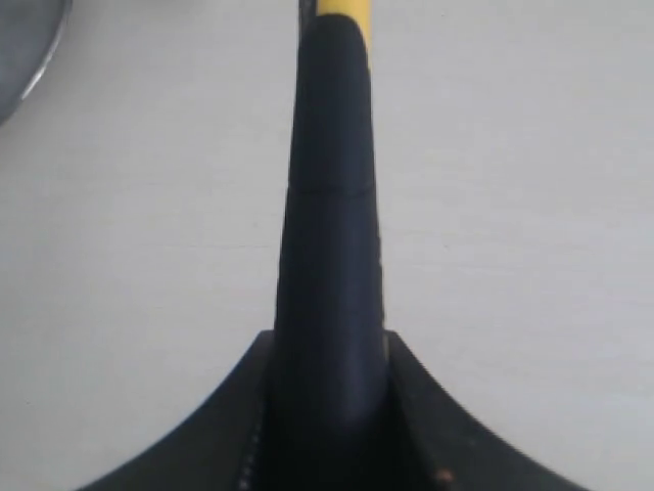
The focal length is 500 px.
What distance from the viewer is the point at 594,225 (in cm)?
26.1

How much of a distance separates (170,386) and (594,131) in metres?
0.262

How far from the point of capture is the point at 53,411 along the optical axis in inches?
10.26

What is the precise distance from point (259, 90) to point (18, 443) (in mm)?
228

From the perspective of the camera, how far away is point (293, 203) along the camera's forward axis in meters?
0.097

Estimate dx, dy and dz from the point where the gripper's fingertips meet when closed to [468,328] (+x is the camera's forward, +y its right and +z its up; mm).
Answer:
(133, 70, -18)

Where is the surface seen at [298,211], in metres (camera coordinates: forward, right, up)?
(0.095, -0.005, 0.003)

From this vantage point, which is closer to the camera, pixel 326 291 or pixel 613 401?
pixel 326 291

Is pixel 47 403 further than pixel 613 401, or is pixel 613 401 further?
pixel 47 403

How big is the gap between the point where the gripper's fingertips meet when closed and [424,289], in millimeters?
149

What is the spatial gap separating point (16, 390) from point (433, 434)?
0.883 feet

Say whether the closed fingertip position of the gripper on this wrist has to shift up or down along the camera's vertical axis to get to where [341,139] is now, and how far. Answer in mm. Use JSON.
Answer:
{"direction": "up", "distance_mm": 51}

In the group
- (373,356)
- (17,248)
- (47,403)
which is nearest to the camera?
(373,356)

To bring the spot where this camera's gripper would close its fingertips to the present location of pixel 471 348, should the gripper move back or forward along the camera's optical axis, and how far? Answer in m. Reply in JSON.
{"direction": "forward", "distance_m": 0.130}

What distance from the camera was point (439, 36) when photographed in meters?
0.300

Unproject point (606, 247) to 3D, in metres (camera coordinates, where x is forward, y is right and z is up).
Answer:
(0.258, 0.143, -0.011)

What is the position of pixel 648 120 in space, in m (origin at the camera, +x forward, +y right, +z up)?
(0.274, 0.174, 0.057)

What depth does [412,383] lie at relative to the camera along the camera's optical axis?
84mm

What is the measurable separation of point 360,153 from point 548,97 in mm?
224

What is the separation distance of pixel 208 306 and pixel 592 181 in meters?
0.213

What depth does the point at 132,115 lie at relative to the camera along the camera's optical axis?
0.999ft

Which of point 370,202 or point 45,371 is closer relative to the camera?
point 370,202

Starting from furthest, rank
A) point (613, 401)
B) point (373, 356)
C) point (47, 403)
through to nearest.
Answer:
point (47, 403)
point (613, 401)
point (373, 356)

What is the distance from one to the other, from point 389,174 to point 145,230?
140 millimetres

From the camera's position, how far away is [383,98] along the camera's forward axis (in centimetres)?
29.2

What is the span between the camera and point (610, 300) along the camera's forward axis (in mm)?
251

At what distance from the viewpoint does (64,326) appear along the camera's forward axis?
27.2 cm
